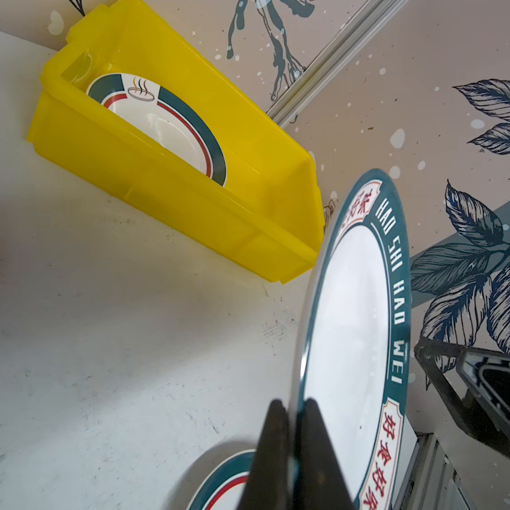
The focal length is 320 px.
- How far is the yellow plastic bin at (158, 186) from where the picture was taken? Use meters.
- 0.355 m
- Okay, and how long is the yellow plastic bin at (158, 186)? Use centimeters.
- 37.6 cm
